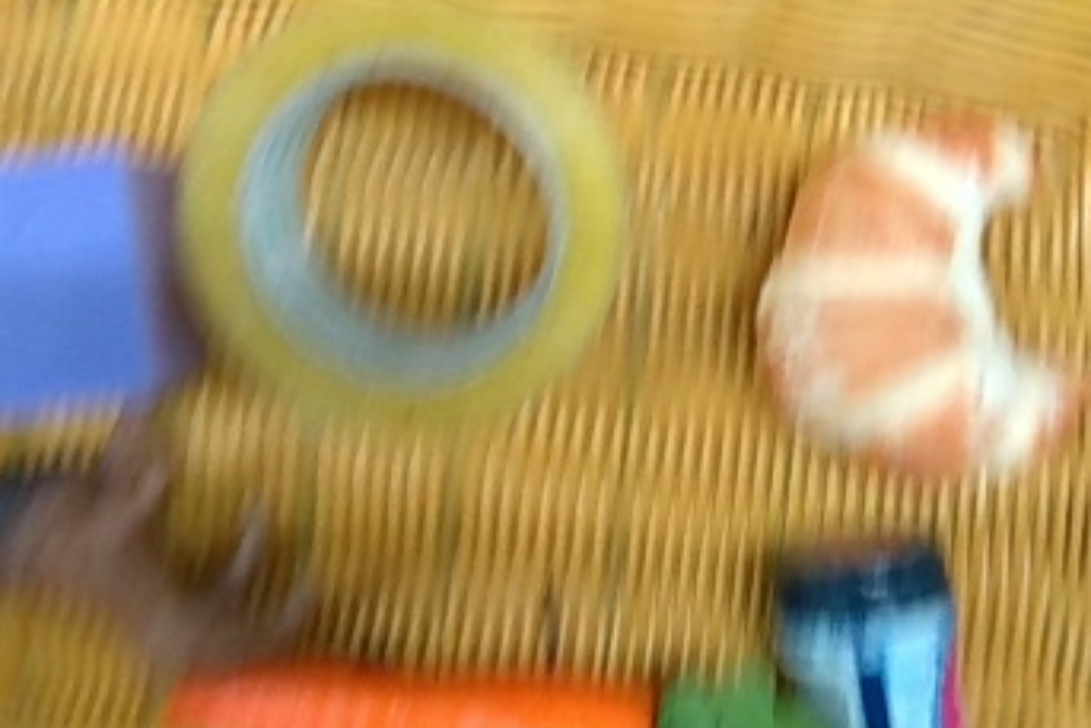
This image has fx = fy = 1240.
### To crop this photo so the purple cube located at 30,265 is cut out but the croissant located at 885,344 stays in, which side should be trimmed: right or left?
left

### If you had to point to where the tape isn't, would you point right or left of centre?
right

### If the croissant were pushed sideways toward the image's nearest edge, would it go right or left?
right

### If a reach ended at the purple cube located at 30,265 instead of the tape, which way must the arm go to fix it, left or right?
right

